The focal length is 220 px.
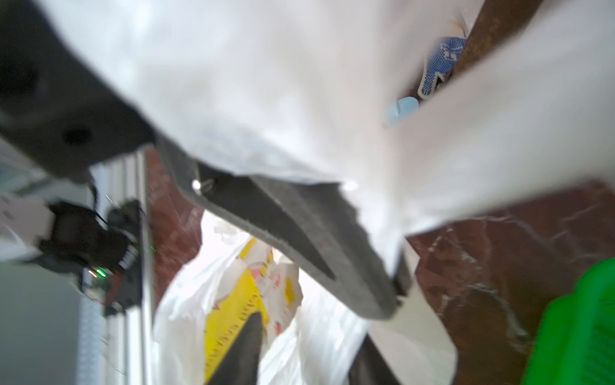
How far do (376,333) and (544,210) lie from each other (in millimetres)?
389

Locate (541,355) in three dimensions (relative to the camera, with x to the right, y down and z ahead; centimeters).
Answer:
(26.5, 17.2, 25.8)

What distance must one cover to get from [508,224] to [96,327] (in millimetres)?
678

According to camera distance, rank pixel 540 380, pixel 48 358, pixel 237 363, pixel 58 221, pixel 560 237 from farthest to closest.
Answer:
pixel 48 358, pixel 560 237, pixel 58 221, pixel 540 380, pixel 237 363

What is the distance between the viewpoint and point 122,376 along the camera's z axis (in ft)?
1.089

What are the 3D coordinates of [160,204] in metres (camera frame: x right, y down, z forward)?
(-0.298, 0.022, 0.440)

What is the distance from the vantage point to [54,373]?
350 millimetres

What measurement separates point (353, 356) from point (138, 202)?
1.668 ft

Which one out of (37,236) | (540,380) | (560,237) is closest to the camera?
(540,380)

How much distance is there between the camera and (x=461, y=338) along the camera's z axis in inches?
11.55

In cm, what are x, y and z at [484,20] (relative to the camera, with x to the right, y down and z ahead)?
(20.4, -18.5, 26.6)

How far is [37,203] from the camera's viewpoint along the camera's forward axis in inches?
11.07

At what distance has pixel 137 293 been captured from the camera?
36.9 cm

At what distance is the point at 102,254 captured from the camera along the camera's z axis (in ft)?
1.166

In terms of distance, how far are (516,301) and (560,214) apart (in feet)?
0.456

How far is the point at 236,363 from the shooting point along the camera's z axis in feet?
0.213

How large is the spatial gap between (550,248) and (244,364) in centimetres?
43.3

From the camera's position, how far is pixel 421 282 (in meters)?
0.323

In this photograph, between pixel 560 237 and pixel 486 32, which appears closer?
pixel 486 32

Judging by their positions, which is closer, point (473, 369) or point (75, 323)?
point (473, 369)

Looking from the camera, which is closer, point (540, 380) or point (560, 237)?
point (540, 380)

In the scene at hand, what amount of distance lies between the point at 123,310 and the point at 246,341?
0.436 m

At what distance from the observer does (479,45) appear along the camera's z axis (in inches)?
11.21
